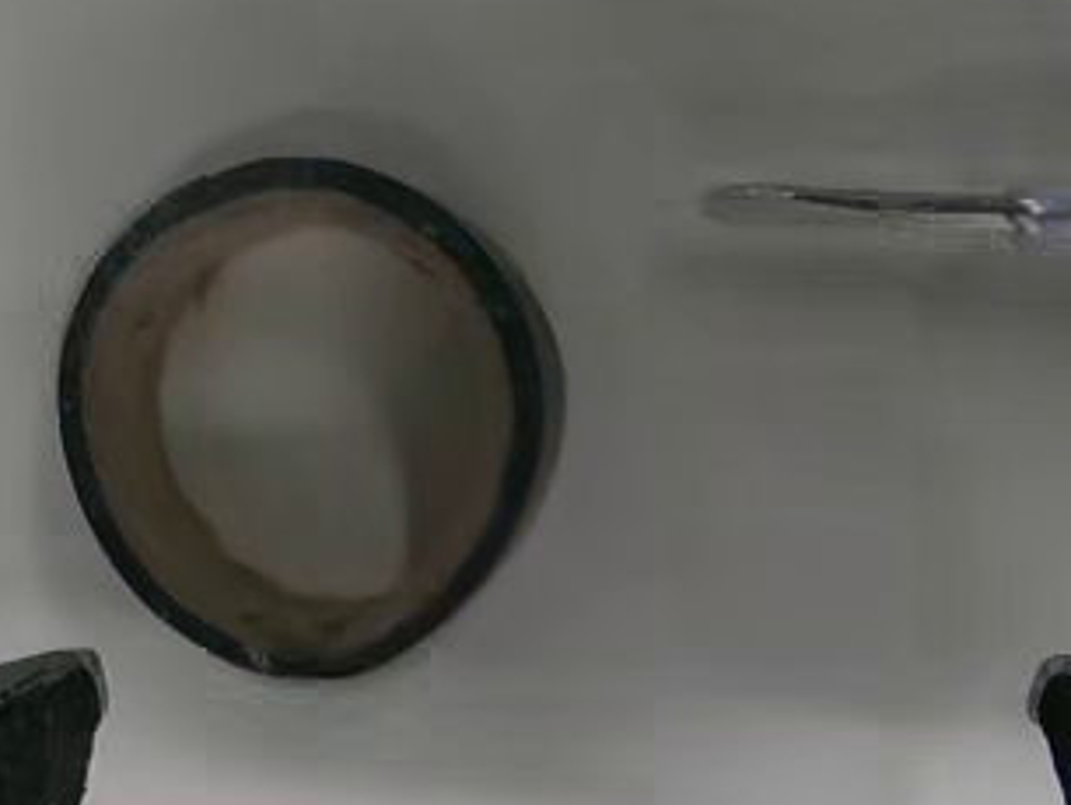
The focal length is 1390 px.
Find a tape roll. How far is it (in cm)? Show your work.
Location: (155, 274)
Opposite edges: (128, 233), (477, 582)
Apparent size = √((477 − 128)² + (582 − 233)²) = 494 px
Physical size ≈ 4.4 cm
Depth = focal length × physical size ÷ apparent size = 1390 × 4.4 ÷ 494 = 12.4 cm
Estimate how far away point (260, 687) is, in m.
0.129
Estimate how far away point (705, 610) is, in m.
0.119
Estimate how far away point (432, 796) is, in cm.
12.8
